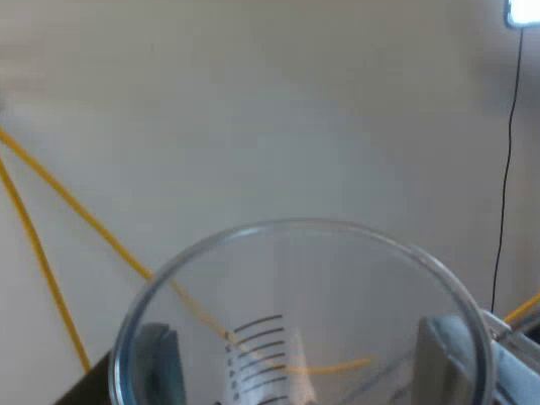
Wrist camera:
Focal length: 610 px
(1) Which is the more faraway one, the spot at pixel (96, 377) or the spot at pixel (451, 223)?
Solution: spot at pixel (451, 223)
(2) How far back from the lens is the spot at pixel (527, 212) (millimeters)?
Solution: 1193
(3) Out of the spot at pixel (10, 3) and the spot at pixel (528, 115), which is closer in?
Solution: spot at pixel (10, 3)
(4) Let me know the depth of the spot at pixel (293, 107). Report lengths in millimeters.
Solution: 911
(5) Could you estimate how far the spot at pixel (197, 74) is from the camera (millimeters)?
Solution: 848
(6) How far would I have to move to get from the spot at pixel (10, 3) to the spot at pixel (197, 74) in a straight line (millimeters)?
Solution: 239
(7) Say how far the spot at pixel (96, 377) is from the spot at pixel (451, 223). Report lengths in millimeters.
Solution: 1084
